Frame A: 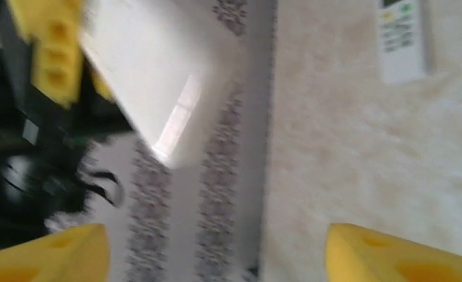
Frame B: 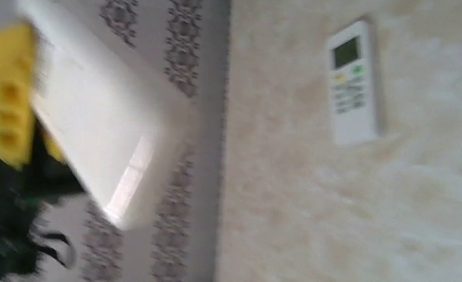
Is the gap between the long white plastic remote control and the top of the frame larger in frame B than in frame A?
yes
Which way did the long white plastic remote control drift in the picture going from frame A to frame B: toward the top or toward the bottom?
toward the bottom
